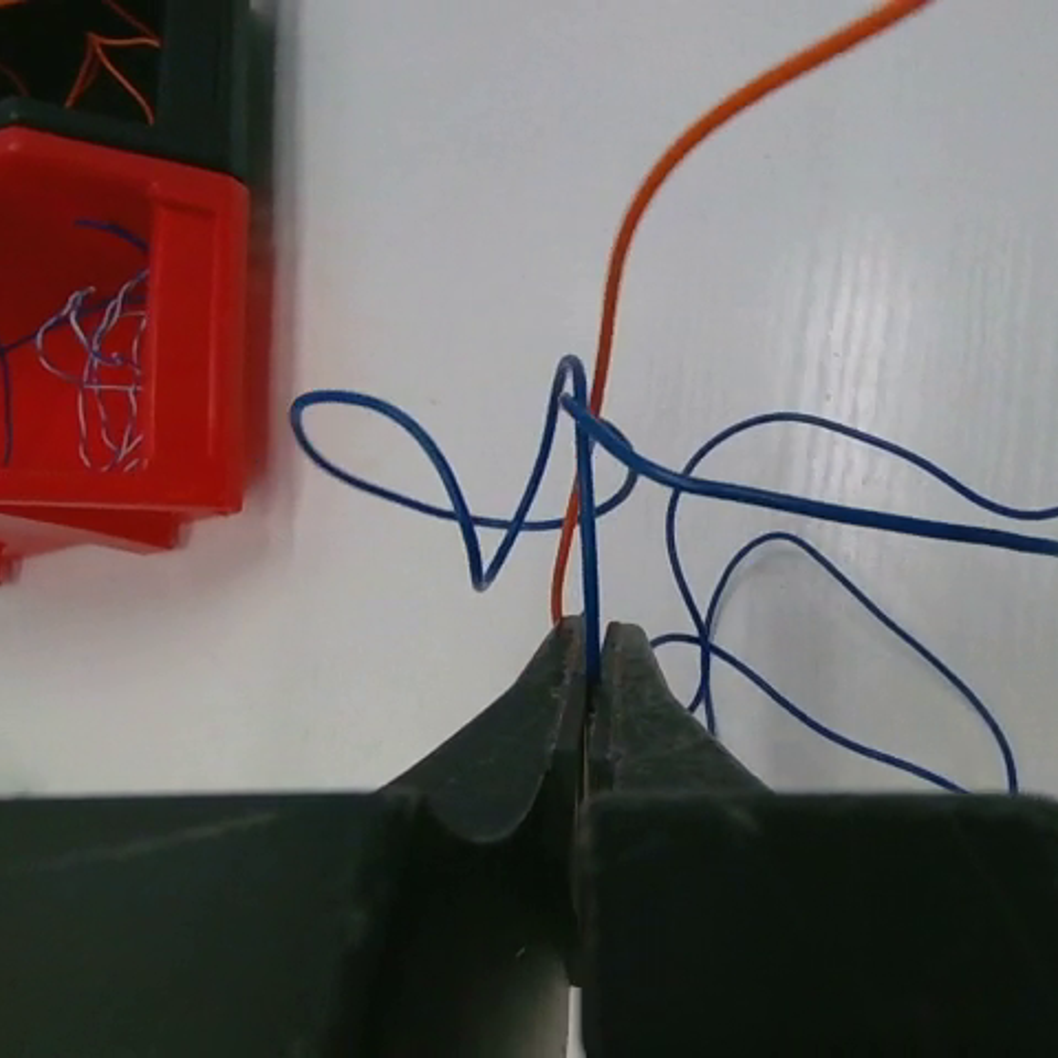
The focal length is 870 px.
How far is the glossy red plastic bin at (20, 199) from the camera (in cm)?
27.6
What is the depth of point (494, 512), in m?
0.27
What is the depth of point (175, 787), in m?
0.29
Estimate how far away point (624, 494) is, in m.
0.25
